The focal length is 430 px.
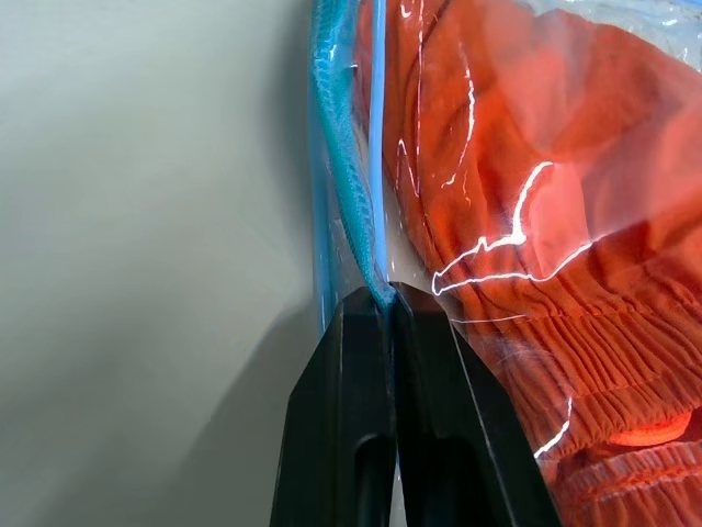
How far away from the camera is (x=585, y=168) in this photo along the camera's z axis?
12.1cm

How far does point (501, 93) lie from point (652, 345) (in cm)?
7.4

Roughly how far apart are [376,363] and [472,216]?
5.6cm

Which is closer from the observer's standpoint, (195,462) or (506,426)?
(506,426)

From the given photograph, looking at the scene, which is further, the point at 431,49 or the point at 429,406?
the point at 431,49

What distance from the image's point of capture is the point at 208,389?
3.60 inches

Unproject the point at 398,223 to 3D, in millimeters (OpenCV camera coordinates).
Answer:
(14, -10, 110)

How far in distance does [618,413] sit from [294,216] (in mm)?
88

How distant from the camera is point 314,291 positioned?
10.7 cm

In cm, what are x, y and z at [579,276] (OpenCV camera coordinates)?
(6.0, 0.4, 11.0)

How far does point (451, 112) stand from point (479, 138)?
0.033ft

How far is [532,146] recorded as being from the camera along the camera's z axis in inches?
4.55

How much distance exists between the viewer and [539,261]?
0.358ft

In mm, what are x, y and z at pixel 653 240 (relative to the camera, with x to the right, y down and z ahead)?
(83, -6, 116)

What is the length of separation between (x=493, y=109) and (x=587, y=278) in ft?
0.17

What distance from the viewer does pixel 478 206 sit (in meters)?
0.11

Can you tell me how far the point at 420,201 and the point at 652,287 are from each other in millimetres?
64

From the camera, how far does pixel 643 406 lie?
9.4cm

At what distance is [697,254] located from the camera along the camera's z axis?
4.42 inches

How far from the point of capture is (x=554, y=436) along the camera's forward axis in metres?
0.09

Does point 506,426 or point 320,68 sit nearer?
point 506,426
